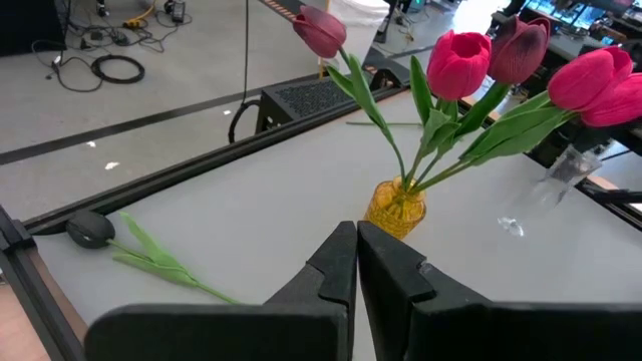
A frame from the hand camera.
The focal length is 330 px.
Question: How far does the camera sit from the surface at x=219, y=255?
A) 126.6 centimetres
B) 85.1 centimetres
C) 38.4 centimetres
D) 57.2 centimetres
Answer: C

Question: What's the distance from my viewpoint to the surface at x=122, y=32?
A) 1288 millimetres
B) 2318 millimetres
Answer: B

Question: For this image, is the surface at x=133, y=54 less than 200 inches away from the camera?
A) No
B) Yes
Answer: B

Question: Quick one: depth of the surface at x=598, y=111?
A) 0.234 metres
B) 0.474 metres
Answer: A

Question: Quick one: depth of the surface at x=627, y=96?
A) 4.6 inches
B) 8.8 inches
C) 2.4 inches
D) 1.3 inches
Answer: B

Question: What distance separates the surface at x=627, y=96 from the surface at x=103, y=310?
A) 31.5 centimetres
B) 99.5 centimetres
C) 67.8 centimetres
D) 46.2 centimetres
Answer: D

